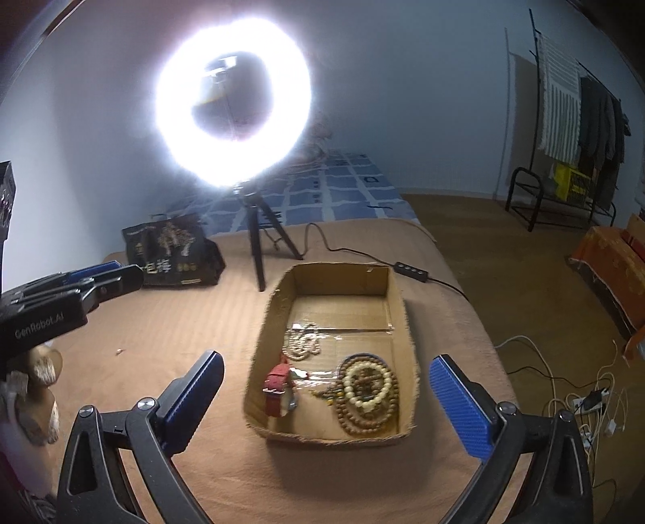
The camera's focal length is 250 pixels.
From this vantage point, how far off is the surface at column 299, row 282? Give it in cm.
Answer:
41.0 cm
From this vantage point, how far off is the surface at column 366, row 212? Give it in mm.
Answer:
704 mm
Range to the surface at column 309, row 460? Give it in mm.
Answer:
224 mm
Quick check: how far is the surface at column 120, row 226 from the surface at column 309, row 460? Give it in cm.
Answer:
93.4 cm
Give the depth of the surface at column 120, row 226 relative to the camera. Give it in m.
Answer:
0.660 m
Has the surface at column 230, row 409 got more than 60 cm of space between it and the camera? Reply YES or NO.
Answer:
NO
